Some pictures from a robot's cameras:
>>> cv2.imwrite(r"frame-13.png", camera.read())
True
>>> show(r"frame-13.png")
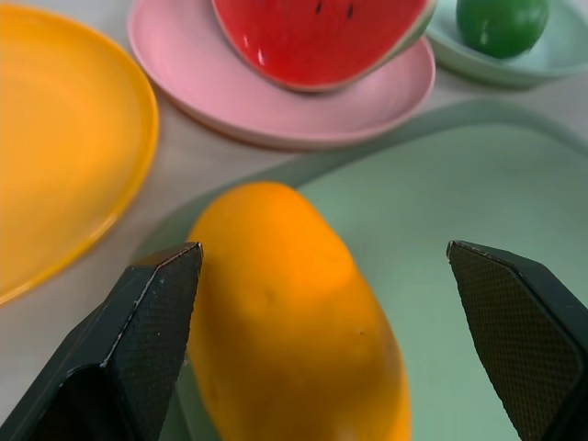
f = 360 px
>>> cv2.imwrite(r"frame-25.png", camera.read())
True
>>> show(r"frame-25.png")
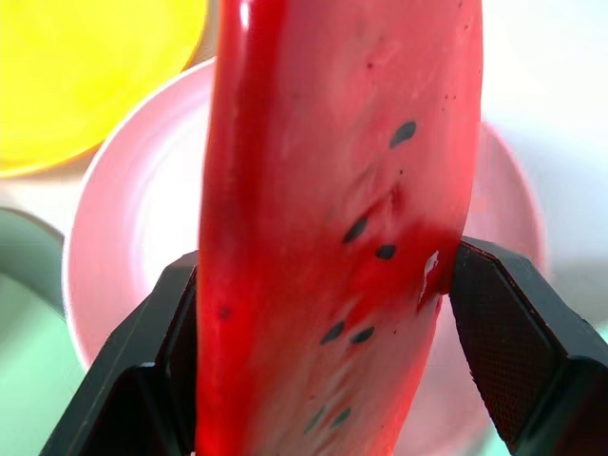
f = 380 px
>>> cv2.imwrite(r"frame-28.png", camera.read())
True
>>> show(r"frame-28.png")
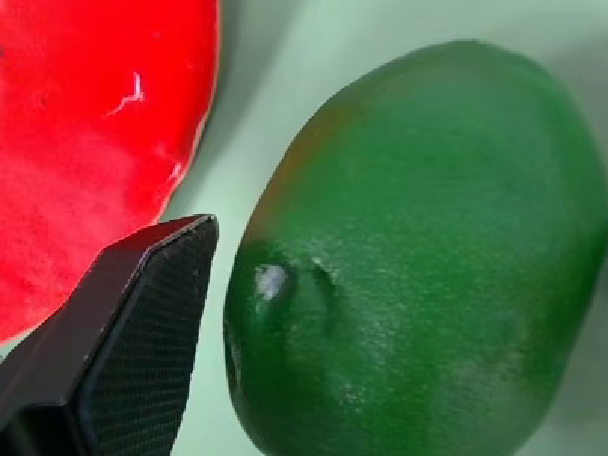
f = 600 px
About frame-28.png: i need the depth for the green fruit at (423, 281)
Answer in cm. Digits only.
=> 7.8
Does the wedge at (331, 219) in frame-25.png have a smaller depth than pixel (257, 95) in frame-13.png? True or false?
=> True
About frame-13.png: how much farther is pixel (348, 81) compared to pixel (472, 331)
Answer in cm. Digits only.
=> 11.6
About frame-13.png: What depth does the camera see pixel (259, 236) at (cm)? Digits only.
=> 10.8
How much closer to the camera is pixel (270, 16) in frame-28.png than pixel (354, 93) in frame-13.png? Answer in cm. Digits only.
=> 8.4
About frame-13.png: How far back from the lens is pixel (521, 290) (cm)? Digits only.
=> 7.0
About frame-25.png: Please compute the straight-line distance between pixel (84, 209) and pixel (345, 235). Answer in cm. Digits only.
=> 15.0
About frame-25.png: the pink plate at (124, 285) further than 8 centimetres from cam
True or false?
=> True
